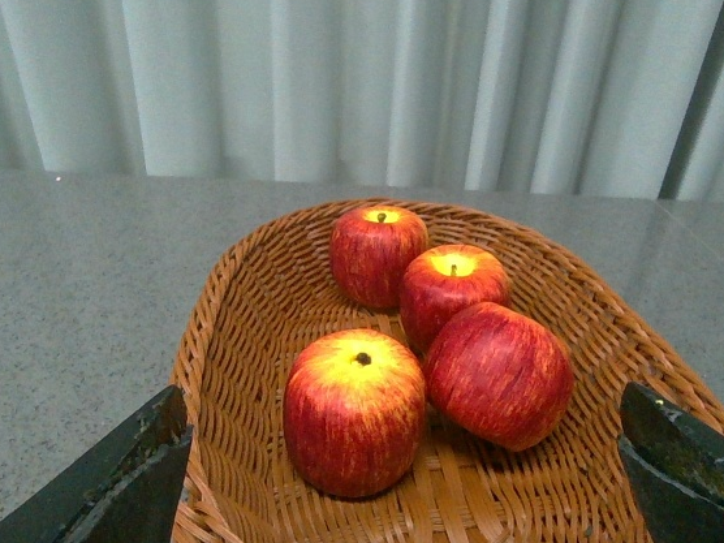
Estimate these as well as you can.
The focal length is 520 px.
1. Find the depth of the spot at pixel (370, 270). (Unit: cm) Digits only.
34.5
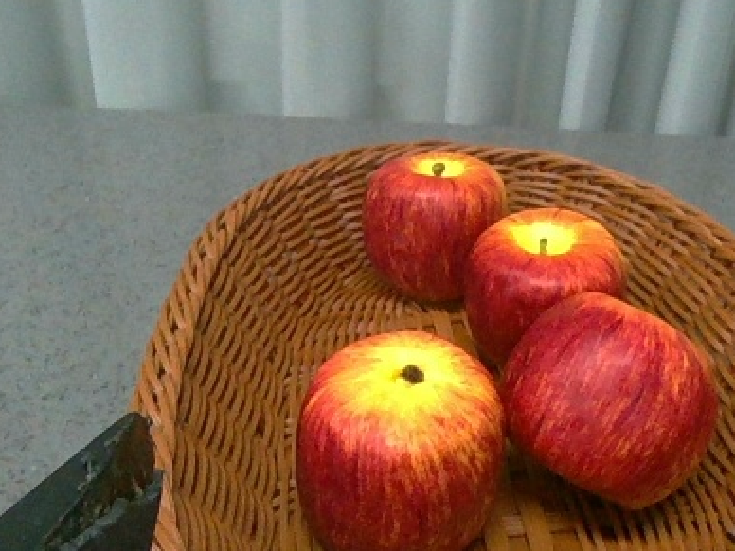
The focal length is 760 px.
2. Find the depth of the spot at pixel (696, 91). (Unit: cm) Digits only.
63.0
